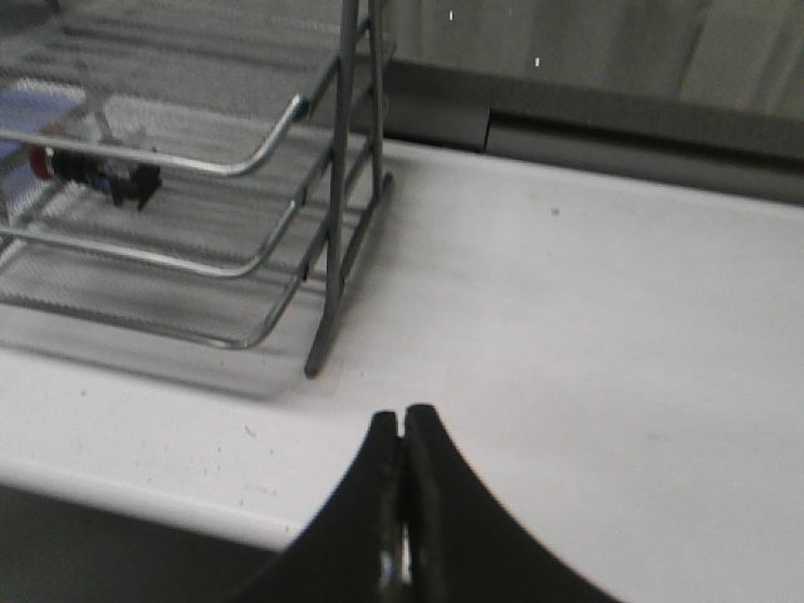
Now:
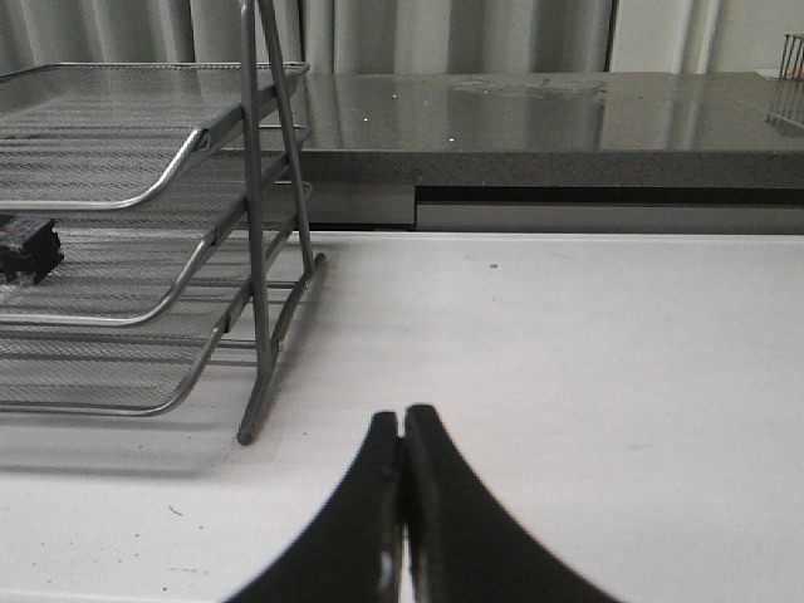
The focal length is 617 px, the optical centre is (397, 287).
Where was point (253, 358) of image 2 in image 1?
[321, 287]
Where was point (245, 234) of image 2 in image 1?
[328, 178]
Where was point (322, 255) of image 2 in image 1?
[390, 176]
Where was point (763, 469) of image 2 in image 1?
[764, 474]
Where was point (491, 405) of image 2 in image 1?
[531, 370]
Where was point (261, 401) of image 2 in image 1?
[326, 337]
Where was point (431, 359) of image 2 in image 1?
[481, 312]
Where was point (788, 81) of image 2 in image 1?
out of view
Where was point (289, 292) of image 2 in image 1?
[358, 219]
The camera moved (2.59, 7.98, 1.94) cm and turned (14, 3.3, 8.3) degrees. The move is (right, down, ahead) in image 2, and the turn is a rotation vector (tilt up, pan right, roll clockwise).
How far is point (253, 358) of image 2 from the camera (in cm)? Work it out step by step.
Same point in image 1: (321, 287)
Lens distortion: small
Corrected for the turn = (321, 287) rotated by (-14, -3.3, -8.3) degrees = (294, 455)
Parallax in y = 455 − 358 = 97 px
Pixels from centre = 455 − 287 = 168 px
Depth = (focal length × move down − pixels from centre × move ahead) ÷ parallax = (617 × 7.98 − 168 × 1.94) ÷ 97 = (4923.66 − 325.92) ÷ 97 = 4597.74 ÷ 97 = 47.4 cm
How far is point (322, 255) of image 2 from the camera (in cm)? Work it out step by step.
Same point in image 1: (390, 176)
Lens distortion: small
Corrected for the turn = (390, 176) rotated by (-14, -3.3, -8.3) degrees = (350, 332)
Parallax in y = 332 − 255 = 77 px
Pixels from centre = 332 − 287 = 45 px
Depth = (focal length × move down − pixels from centre × move ahead) ÷ parallax = (617 × 7.98 − 45 × 1.94) ÷ 77 = (4923.66 − 87.3) ÷ 77 = 4836.36 ÷ 77 = 62.8 cm
